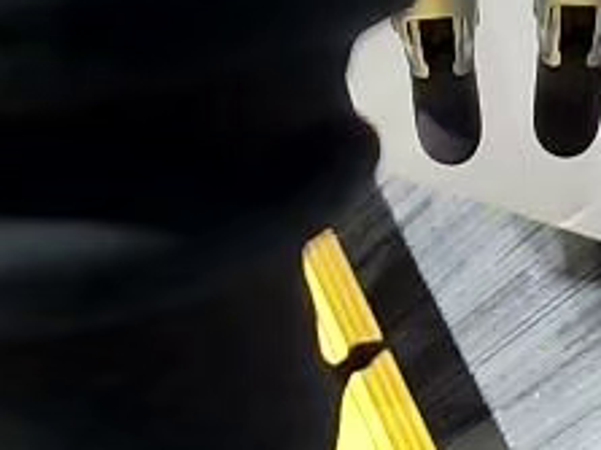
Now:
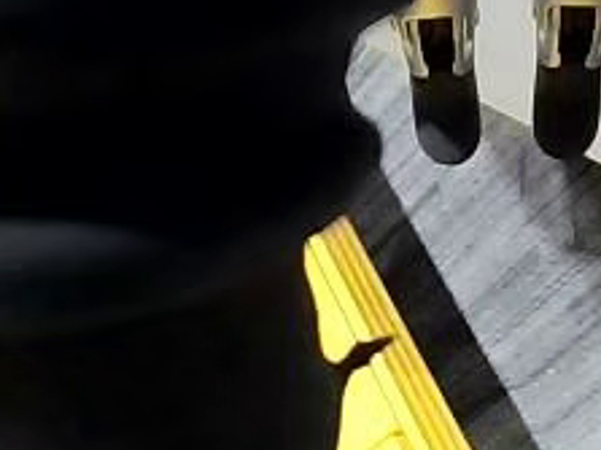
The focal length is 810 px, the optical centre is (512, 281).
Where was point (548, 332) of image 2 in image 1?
[535, 356]
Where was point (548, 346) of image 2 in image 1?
[534, 369]
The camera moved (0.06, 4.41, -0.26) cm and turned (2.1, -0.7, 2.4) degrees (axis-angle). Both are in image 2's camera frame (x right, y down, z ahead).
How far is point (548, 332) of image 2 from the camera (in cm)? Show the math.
Same point in image 1: (535, 356)
Lens distortion: small
With the camera's turn undone = (535, 356) rotated by (-2.1, 0.7, -2.4) degrees = (549, 385)
Parallax in y = 385 - 332 = 53 px
Pixels from centre = 385 - 281 = 104 px
Depth = (focal length * move down - pixels from centre * move ahead) / parallax = (810 * 4.41 - 104 * (-0.26)) / 53 = (3572.1 - (-27.04)) / 53 = 3599.14 / 53 = 67.9 cm
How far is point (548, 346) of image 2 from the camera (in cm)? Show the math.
Same point in image 1: (534, 369)
Lens distortion: small
With the camera's turn undone = (534, 369) rotated by (-2.1, 0.7, -2.4) degrees = (548, 398)
Parallax in y = 398 - 346 = 52 px
Pixels from centre = 398 - 281 = 117 px
Depth = (focal length * move down - pixels from centre * move ahead) / parallax = (810 * 4.41 - 117 * (-0.26)) / 52 = (3572.1 - (-30.42)) / 52 = 3602.52 / 52 = 69.3 cm
